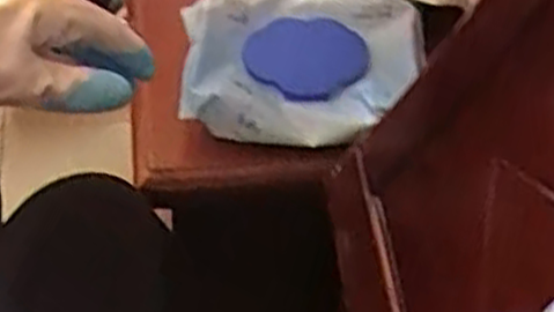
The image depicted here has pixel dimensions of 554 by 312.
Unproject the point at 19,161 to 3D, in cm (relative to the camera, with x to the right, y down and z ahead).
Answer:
(-21.5, 0.4, 76.0)

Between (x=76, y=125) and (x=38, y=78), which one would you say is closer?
(x=38, y=78)

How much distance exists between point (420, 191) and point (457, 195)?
0.031 meters

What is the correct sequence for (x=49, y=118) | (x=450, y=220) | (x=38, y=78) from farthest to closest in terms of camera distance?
(x=49, y=118) > (x=450, y=220) > (x=38, y=78)

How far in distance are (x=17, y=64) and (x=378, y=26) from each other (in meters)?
0.309

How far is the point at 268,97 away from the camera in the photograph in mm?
684

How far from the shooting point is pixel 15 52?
50.1 cm

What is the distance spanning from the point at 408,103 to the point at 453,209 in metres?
0.087

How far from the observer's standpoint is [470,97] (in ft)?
1.969

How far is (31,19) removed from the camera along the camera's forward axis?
19.85 inches

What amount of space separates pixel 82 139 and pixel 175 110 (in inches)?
3.54

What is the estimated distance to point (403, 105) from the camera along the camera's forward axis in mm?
656

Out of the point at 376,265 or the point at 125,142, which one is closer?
the point at 376,265

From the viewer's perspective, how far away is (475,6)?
2.395 feet

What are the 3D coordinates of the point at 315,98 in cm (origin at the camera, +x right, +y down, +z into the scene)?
(3.0, -4.5, 73.0)

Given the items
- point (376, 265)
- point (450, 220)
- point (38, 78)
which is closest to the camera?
point (38, 78)

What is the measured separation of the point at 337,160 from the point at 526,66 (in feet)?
0.493

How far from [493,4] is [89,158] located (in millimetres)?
336

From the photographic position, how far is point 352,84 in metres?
0.714

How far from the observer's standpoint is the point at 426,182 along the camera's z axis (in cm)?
67.6

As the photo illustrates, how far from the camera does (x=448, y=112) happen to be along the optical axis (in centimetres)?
62.6

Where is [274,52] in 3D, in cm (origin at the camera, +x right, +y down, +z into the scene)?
(-0.2, -8.0, 71.5)

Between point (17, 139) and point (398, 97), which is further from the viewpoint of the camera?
point (17, 139)
